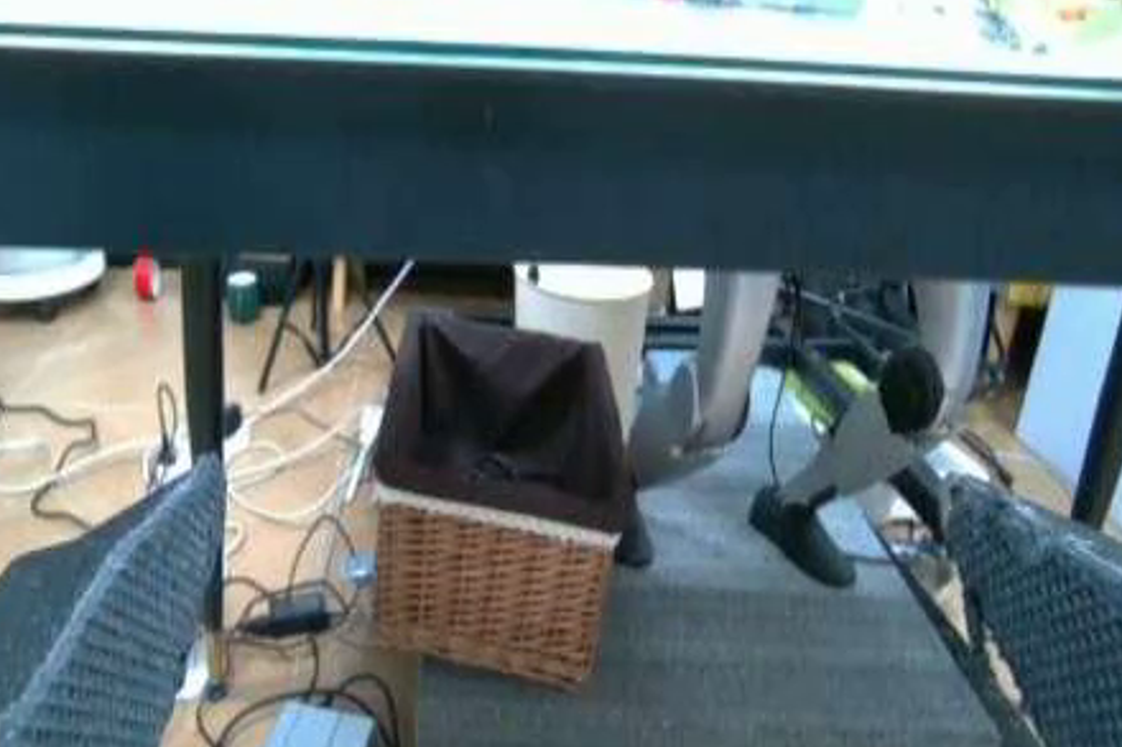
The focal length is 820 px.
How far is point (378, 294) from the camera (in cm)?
239.8
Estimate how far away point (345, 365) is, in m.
2.080
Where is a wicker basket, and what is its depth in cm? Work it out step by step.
Pixel: (490, 590)
Edge pixels: (379, 566), (599, 612)
Size in pixels = √((599 − 379)² + (612 − 566)²) = 225 px
Real size ≈ 27.9 cm
Distance from the camera = focal length × real size ÷ size in pixels = 820 × 27.9 ÷ 225 = 101.7 cm
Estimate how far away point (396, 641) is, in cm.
106.1
